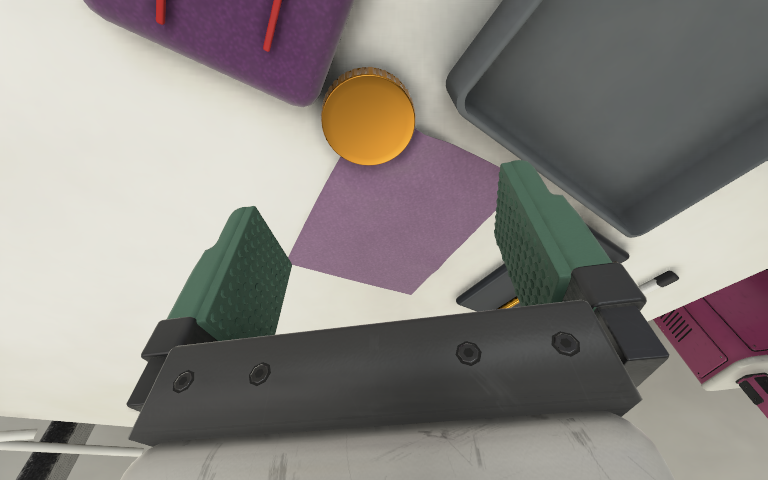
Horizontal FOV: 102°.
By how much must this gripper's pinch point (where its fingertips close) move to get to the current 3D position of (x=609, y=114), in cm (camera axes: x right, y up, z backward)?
(14.9, 7.4, -7.2)

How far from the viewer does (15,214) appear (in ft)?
0.778

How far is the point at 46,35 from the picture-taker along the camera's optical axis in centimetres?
16.0

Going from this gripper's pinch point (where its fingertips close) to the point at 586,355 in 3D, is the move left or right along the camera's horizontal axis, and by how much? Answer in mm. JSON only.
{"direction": "right", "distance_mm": 37}

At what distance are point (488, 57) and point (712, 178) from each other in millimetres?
199

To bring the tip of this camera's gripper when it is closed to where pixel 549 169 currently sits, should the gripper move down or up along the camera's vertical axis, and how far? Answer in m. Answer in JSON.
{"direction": "up", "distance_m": 0.038}

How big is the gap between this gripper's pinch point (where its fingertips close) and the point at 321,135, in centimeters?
10.6

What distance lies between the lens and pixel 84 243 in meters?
0.262

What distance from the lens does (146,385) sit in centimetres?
7.7

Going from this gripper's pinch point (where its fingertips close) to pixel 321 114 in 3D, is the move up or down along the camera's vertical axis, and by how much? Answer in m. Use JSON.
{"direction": "up", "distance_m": 0.067}

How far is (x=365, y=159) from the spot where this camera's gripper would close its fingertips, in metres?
0.089

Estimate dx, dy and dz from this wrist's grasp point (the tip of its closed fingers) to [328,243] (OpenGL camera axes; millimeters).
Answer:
(-49, -11, -148)

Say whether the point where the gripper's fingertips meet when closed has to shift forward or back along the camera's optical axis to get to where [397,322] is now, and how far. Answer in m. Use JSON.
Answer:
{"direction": "back", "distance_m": 0.063}

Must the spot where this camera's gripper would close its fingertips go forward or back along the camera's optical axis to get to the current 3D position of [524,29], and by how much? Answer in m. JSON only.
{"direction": "forward", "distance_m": 0.035}

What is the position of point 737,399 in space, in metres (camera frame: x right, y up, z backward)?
(1.514, -0.683, -1.330)

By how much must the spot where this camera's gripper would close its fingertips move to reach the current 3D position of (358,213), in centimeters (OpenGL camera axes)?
(-2.0, 1.4, -12.3)

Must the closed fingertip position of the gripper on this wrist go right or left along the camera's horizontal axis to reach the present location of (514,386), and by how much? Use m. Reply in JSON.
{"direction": "right", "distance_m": 0.024}

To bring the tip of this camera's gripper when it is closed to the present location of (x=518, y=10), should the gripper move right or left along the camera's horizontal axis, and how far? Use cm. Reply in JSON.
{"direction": "right", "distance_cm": 6.2}

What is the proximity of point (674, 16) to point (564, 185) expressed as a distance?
9.9 cm
